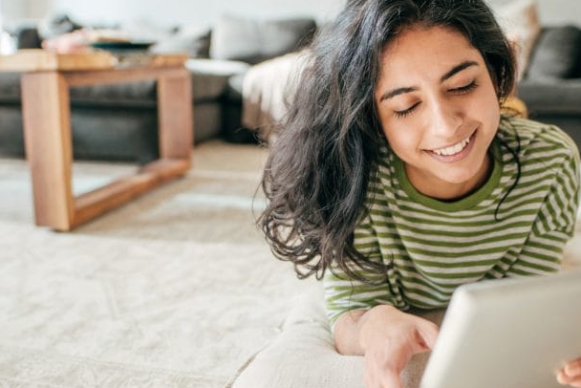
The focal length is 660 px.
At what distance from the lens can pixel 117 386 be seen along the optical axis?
1.05 meters

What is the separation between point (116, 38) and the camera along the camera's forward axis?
223 cm

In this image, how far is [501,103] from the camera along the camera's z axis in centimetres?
102

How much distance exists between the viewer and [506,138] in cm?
100

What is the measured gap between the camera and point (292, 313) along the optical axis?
114cm

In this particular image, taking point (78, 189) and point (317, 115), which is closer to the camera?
point (317, 115)

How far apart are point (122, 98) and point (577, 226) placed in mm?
1883

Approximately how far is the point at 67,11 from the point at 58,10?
0.11 m

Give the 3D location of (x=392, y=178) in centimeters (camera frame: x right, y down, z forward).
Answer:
(15, -2, 96)

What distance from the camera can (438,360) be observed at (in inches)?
23.2

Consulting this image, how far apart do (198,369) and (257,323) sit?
22cm

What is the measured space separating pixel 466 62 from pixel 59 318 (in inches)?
37.0

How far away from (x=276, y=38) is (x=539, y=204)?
3253mm

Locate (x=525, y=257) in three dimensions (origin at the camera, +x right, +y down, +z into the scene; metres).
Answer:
(0.35, 0.10, 0.98)

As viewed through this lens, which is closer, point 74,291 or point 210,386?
point 210,386

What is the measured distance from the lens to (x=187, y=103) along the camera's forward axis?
2.80 m

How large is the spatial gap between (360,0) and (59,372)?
759 millimetres

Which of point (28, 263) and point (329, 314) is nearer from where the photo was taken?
point (329, 314)

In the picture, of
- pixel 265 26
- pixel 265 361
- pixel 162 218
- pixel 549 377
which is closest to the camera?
pixel 549 377

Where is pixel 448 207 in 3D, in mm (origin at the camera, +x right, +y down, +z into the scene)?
(226, 20, 935)

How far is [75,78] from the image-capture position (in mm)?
1941

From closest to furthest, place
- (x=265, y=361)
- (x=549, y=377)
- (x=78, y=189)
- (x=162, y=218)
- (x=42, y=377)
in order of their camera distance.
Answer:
(x=549, y=377) < (x=265, y=361) < (x=42, y=377) < (x=162, y=218) < (x=78, y=189)

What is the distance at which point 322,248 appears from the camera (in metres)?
0.92
